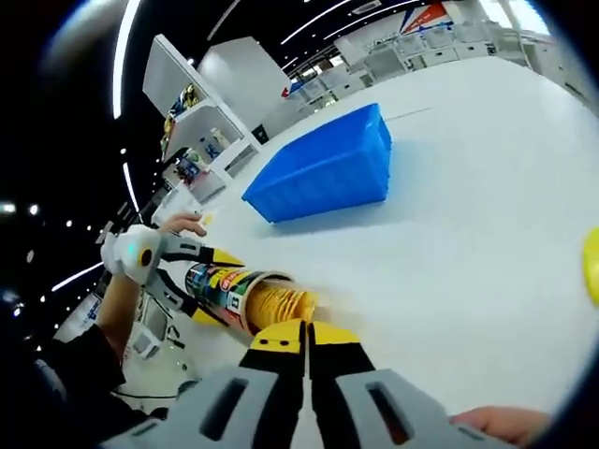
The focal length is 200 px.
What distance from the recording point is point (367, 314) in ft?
0.47

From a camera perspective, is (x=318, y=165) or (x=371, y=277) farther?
(x=318, y=165)

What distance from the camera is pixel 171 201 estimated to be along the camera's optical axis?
942mm

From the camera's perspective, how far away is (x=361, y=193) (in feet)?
0.74

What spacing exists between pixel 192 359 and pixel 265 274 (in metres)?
0.24

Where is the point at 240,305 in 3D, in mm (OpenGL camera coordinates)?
(-55, -63, -140)

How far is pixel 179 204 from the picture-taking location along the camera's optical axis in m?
0.98

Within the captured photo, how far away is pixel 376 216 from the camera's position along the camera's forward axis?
21.3cm

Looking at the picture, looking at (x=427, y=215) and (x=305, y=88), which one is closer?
(x=427, y=215)

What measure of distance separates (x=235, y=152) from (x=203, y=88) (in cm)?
52.8

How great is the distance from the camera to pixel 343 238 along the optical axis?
223 millimetres

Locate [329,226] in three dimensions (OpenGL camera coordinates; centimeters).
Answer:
(2.7, -0.2, -25.3)

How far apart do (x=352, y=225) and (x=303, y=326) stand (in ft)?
0.50

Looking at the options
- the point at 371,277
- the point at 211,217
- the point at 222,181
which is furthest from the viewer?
the point at 222,181

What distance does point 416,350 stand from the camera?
0.10 metres

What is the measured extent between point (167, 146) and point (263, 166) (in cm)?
93.9

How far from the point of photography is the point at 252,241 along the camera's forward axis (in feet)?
1.19

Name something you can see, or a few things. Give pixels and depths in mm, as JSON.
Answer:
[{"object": "blue plastic box", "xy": [323, 168], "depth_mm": 211}]
